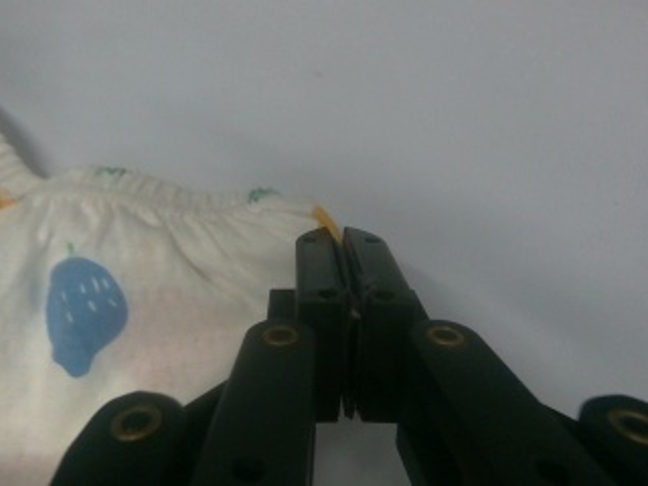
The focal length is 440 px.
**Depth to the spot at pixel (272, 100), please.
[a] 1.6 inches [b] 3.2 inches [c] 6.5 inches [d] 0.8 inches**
c

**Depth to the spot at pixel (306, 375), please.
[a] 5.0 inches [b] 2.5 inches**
b

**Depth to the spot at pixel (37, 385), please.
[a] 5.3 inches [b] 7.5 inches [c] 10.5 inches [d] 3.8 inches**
d

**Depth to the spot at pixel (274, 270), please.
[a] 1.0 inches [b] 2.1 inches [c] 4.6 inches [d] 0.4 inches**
c

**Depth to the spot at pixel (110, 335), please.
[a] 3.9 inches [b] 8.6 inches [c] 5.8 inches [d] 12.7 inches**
a

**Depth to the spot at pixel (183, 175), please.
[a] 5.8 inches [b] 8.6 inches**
a

